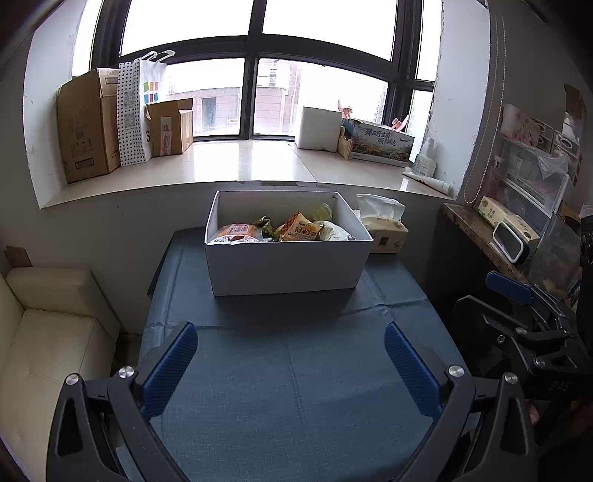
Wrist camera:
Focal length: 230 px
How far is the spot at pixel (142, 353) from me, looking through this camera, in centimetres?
About 29.1 cm
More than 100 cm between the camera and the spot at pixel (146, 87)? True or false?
False
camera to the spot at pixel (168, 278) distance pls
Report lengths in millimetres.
About 424 mm
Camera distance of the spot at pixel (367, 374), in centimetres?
About 31.3 cm
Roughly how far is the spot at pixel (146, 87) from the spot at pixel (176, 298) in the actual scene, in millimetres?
About 768 mm
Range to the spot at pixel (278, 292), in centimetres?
About 42.7 cm
